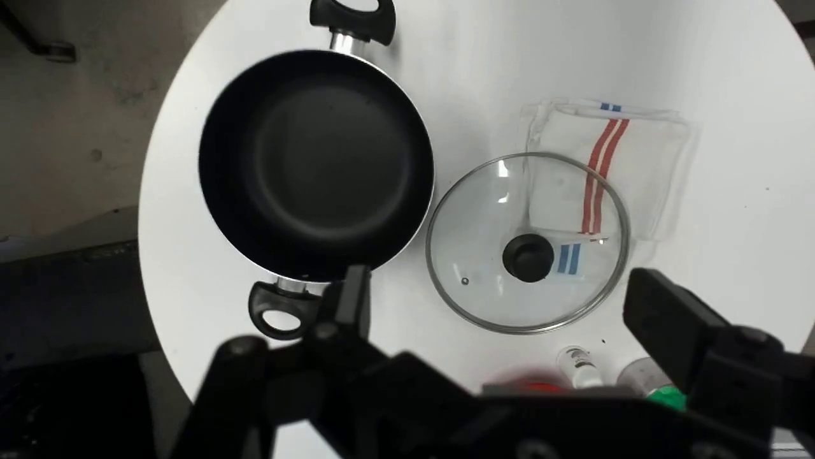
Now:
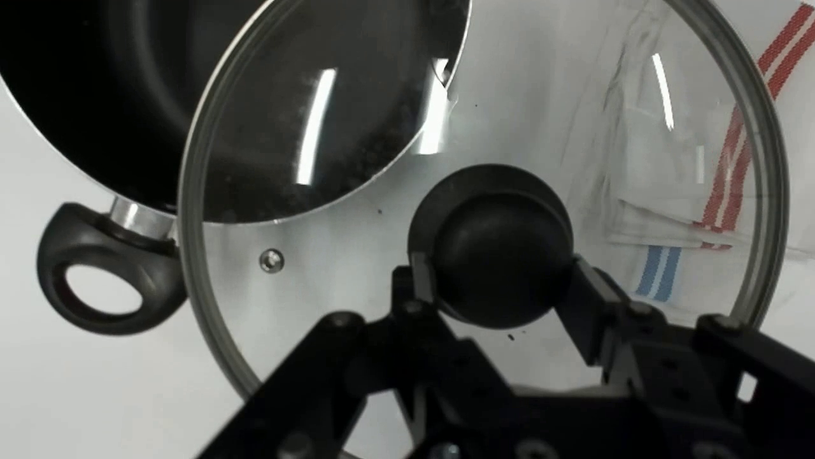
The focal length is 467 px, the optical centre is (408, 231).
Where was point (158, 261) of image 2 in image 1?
[304, 303]
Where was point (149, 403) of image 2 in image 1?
hidden
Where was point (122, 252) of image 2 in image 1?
[287, 302]
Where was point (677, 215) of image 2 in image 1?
[567, 230]
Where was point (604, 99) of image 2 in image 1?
[521, 168]
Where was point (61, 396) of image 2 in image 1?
hidden
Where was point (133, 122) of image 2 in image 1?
[263, 225]
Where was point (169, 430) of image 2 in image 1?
hidden
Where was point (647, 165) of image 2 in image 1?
[546, 207]
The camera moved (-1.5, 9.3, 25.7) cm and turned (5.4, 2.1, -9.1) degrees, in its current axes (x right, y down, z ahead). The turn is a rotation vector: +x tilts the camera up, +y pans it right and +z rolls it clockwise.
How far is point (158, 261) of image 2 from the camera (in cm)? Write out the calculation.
In image 1: (304, 303)
Lens distortion: small
Without the rotation = (304, 303) rotated by (-5.4, -2.1, 9.1) degrees = (270, 330)
Shift in x = 270 − 158 = 112 px
Pixels from centre = 270 − 408 = -138 px
Depth = (focal length × move right − pixels from centre × move ahead) ÷ shift = (467 × (-1.5) − (-138) × 25.7) ÷ 112 = (-700.5 − (-3546.6)) ÷ 112 = 2846.1 ÷ 112 = 25.4 cm
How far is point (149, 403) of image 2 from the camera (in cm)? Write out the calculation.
In image 1: hidden, so can't triangulate
Estimated depth ≈ 38.7 cm
